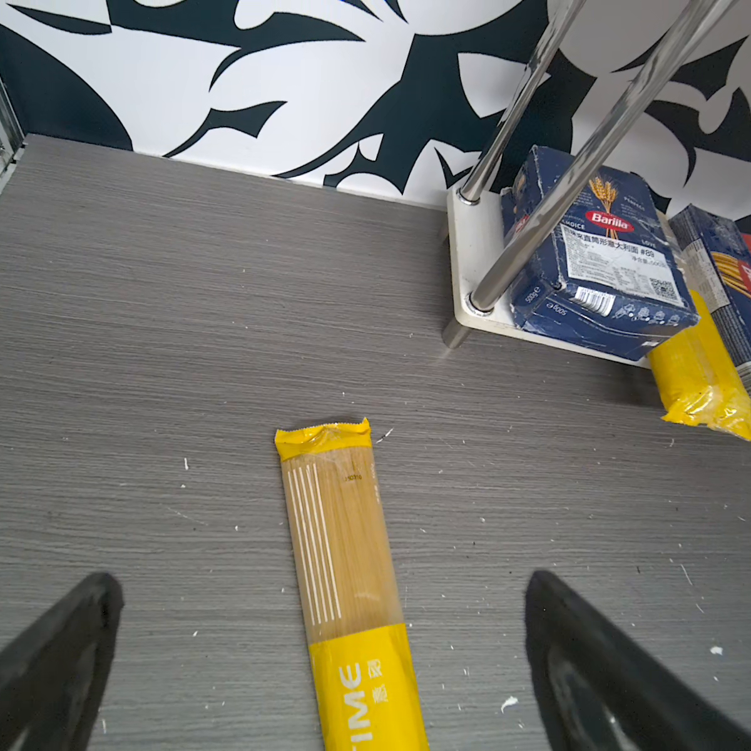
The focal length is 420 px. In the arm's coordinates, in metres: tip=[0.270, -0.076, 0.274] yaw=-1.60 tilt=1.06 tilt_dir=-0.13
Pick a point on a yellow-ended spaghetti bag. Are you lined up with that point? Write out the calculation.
Yellow-ended spaghetti bag: pixel (361, 663)
Spot straight below the gripper: (248, 641)
Error right in the picture ≈ 0.074 m
Error up in the picture ≈ -0.013 m
Picture right, in the arm's axes = (cos(yaw), sin(yaw)) = (cos(-1.60), sin(-1.60)) = (-0.029, -1.000)
Picture up, in the arm's axes = (-sin(yaw), cos(yaw)) = (1.000, -0.029)
Move = error right × picture right + error up × picture up = 0.074 × (-0.029, -1.000) + (-0.013) × (1.000, -0.029) = (-0.015, -0.074) m
Target = tip + move = (0.270, -0.076) + (-0.015, -0.074) = (0.255, -0.150) m
Distance to move = √((-0.015)² + (-0.074)²) = 0.076 m
Lined up (within 0.02 m)? 0.076 ≥ 0.02, so no
